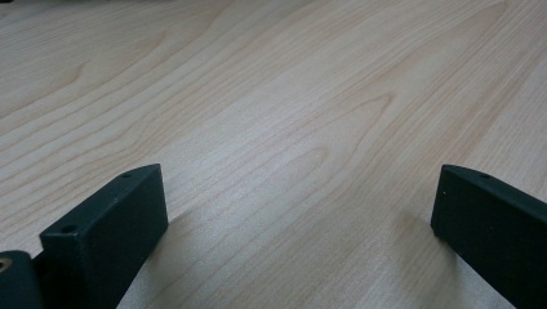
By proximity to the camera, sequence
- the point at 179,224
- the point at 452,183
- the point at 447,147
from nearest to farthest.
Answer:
the point at 452,183 < the point at 179,224 < the point at 447,147

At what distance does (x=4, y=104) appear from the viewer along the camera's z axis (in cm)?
14.2

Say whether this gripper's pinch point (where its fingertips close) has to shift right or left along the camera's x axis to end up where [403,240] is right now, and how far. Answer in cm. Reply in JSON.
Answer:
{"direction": "right", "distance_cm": 3.7}

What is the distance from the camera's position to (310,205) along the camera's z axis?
108mm

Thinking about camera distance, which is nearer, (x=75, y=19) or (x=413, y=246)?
(x=413, y=246)

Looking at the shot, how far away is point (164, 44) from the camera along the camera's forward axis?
175 mm

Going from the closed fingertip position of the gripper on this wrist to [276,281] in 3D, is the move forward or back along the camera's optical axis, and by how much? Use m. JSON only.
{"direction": "back", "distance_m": 0.022}

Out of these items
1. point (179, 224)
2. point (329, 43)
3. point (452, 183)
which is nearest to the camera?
point (452, 183)

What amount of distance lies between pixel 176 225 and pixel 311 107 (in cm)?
8.3

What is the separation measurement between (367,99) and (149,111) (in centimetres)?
11.0

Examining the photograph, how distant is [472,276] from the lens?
0.301 ft

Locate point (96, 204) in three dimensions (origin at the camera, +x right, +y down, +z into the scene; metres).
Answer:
(-0.041, 0.011, 0.064)

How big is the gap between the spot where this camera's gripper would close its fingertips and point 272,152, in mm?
16

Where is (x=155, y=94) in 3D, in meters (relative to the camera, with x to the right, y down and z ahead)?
(-0.062, -0.032, 0.146)

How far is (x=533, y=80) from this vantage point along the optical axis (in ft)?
0.501

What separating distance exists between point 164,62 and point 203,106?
0.153ft

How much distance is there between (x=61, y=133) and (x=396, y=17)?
215 millimetres

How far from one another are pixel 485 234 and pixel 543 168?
0.261ft

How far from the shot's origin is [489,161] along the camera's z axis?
0.394 ft

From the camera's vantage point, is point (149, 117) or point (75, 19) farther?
point (75, 19)

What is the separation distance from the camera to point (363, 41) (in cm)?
17.5

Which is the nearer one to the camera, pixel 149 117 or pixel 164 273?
pixel 164 273

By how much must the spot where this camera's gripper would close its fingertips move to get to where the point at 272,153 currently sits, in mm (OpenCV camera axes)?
(-10, -8, 9)

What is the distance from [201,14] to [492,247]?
205mm

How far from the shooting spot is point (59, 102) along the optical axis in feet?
0.471

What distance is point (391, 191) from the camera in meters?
0.111

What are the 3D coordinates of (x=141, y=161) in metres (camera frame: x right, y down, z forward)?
(-0.057, 0.003, 0.121)
